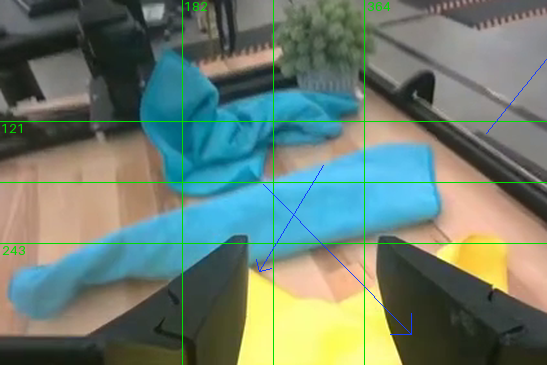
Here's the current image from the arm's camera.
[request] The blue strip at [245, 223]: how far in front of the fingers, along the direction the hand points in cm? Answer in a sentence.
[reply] The axial distance from the jaws to the blue strip at [245, 223] is 28.1 cm.
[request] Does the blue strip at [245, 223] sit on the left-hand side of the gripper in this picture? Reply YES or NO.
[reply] YES.
